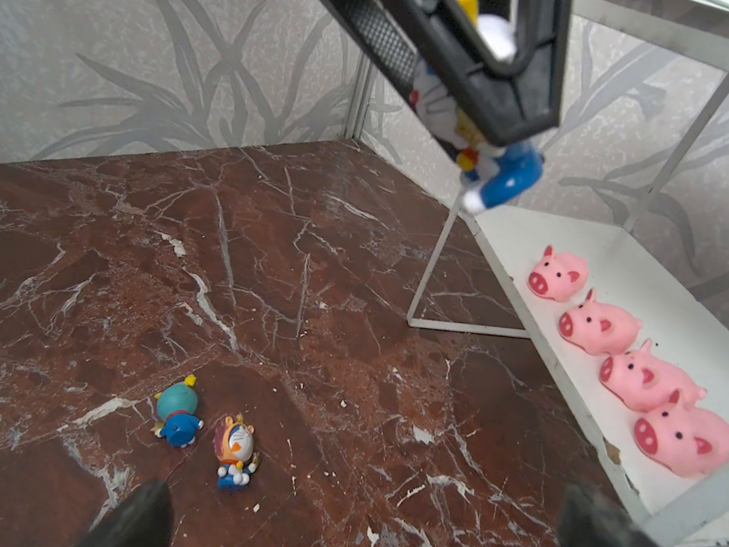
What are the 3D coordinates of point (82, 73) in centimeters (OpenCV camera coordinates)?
(-39.8, -26.5, 58.3)

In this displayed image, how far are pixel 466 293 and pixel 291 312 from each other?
249mm

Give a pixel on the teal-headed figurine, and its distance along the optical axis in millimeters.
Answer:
(176, 408), 331 millimeters

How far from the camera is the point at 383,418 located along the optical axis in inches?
15.91

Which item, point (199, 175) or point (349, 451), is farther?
point (199, 175)

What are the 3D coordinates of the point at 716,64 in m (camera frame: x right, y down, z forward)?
(0.161, -0.090, 0.192)

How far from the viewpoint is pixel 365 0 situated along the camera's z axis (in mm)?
120

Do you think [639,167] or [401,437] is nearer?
[401,437]

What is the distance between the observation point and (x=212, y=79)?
70.3 cm

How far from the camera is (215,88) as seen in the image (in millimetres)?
714

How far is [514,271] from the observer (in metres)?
0.334

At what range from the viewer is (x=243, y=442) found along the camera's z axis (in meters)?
0.322

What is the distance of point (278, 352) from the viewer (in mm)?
427

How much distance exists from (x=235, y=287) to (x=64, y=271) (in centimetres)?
16.8

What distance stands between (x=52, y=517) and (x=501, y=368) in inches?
16.58

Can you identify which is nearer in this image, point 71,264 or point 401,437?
point 401,437

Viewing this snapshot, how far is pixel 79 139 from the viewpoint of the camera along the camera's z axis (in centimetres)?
62.8

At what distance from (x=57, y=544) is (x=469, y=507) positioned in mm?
295
